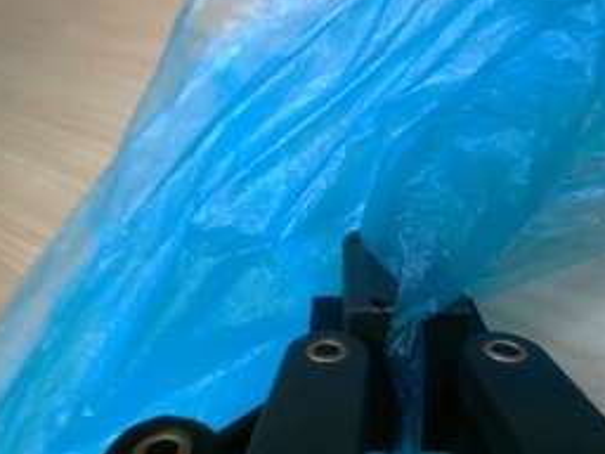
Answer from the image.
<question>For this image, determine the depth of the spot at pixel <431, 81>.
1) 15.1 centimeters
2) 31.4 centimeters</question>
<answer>1)</answer>
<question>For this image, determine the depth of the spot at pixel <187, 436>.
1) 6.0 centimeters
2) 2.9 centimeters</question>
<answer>1)</answer>
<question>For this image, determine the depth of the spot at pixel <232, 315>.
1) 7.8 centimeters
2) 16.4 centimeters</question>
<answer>2)</answer>
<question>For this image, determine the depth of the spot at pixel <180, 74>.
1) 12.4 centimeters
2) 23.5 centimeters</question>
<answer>2)</answer>
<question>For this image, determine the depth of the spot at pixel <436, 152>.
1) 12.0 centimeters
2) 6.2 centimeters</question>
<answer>1)</answer>
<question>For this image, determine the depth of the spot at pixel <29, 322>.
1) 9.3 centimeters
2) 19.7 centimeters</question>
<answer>2)</answer>
